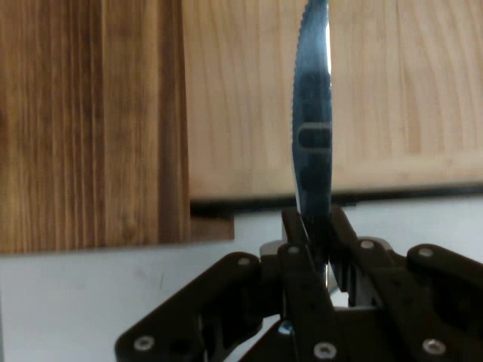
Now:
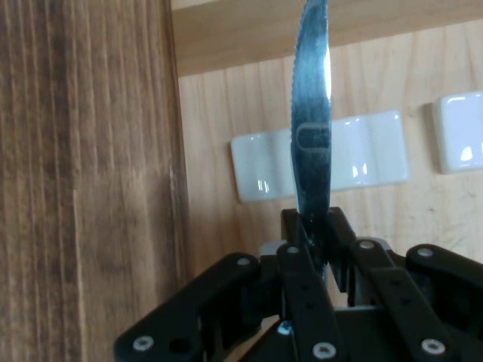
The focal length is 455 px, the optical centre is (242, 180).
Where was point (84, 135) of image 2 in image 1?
out of view
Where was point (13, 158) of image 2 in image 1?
out of view
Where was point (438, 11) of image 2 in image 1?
out of view
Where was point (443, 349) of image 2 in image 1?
on the gripper
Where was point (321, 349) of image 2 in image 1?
on the gripper
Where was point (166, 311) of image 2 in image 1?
on the gripper
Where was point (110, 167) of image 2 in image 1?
out of view
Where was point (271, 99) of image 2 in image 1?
out of view
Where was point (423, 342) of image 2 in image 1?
on the gripper
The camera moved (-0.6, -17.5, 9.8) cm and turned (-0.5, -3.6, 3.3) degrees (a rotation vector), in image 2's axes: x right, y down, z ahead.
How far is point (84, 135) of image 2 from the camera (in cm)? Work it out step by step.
In image 1: out of view, so can't triangulate
Depth by eye ~ 21.2 cm
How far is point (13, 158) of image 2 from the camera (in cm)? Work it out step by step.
In image 1: out of view, so can't triangulate
Depth by eye ~ 22.1 cm
